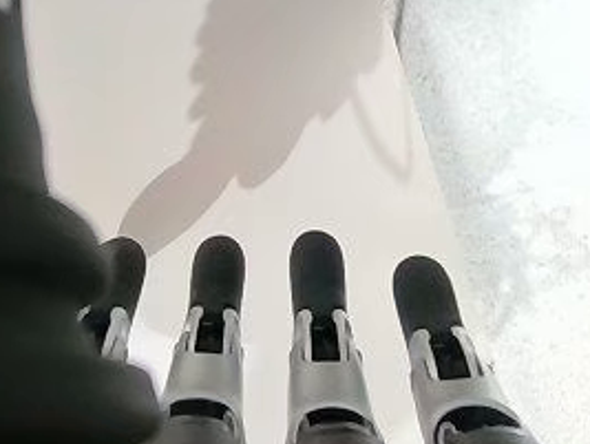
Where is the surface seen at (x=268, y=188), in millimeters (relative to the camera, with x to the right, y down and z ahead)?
(-13, -16, 333)

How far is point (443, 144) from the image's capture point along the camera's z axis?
0.630 metres

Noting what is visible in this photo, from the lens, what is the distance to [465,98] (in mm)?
611

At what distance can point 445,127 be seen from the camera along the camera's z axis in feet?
2.048

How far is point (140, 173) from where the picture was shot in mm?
248

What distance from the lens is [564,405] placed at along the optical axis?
665mm

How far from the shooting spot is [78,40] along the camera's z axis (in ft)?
0.734

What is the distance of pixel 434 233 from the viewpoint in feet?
1.849

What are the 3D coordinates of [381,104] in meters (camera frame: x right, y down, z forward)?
(0.062, -0.085, 0.497)

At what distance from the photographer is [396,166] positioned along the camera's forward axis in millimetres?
507

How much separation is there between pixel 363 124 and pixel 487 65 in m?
0.196

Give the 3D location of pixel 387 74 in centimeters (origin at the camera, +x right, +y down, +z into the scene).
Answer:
(7.0, -11.3, 51.9)

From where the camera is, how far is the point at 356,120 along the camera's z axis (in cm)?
45.0
